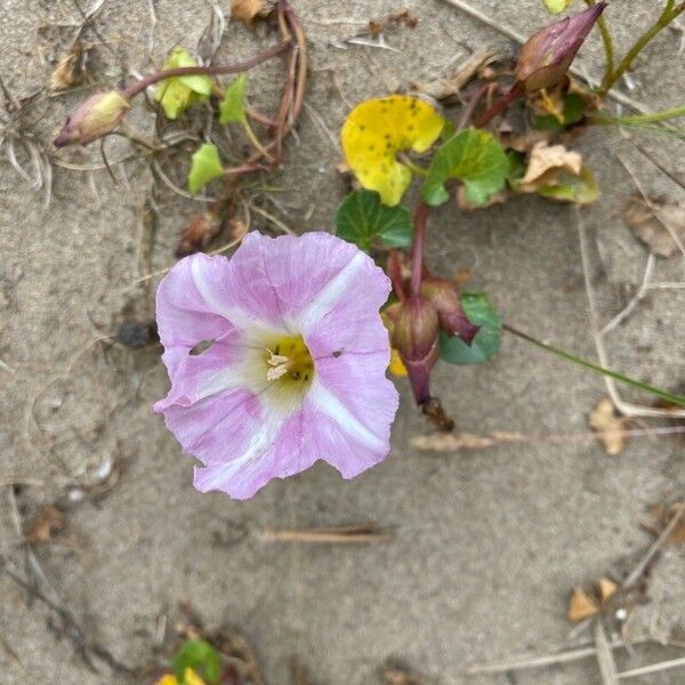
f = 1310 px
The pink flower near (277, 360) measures 1.8 in across.
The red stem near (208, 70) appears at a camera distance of 10.4 in.
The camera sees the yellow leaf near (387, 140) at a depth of 10.5 in.
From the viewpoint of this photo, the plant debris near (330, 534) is 11.6 in away.
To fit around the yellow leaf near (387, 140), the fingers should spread 0.8 in.
